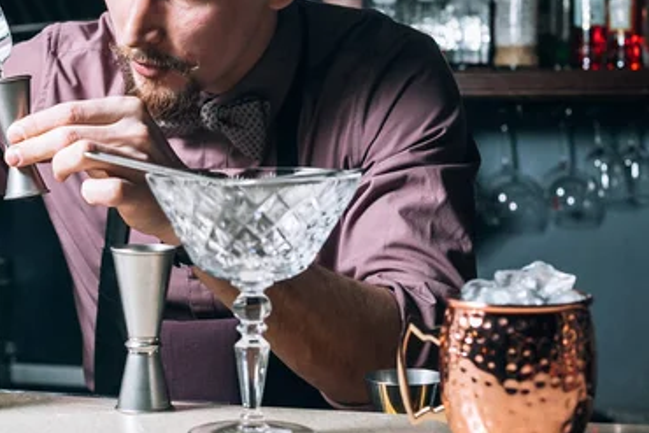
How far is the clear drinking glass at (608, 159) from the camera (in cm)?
312.5
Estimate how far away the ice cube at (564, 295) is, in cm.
105.4
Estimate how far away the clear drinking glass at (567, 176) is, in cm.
315.0
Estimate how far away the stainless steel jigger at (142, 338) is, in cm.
120.2
